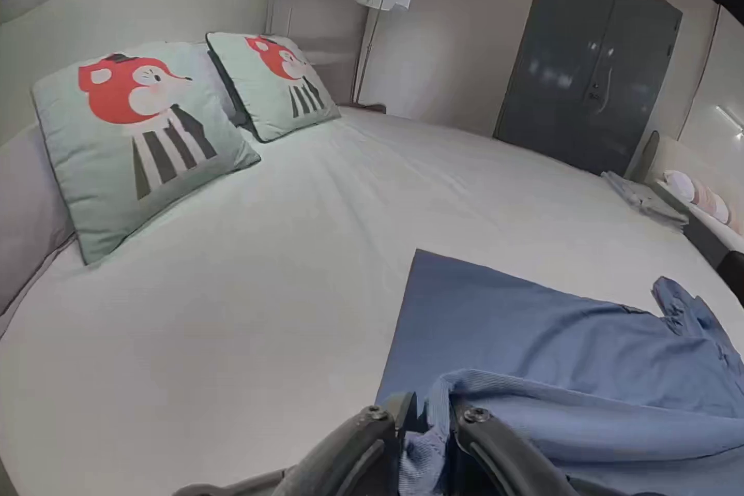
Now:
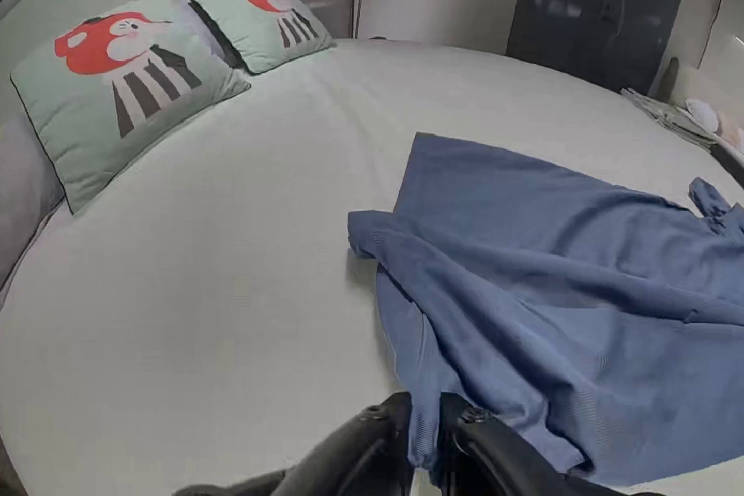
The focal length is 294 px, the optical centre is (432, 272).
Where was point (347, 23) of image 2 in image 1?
[351, 79]
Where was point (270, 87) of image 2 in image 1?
[279, 164]
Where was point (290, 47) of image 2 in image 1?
[298, 117]
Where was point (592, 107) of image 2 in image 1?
[572, 200]
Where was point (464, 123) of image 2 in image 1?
[455, 235]
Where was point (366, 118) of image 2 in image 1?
[370, 224]
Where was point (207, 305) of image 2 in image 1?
[244, 405]
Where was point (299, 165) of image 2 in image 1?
[312, 274]
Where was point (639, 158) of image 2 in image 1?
[609, 258]
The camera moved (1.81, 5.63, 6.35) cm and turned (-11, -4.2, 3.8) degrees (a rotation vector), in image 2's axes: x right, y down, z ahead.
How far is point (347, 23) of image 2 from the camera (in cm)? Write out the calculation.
Same point in image 1: (351, 79)
Lens distortion: too large to triangulate
Estimated depth: about 170.1 cm
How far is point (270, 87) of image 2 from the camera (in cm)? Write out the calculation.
Same point in image 1: (279, 164)
Lens distortion: too large to triangulate
Estimated depth: about 45.1 cm
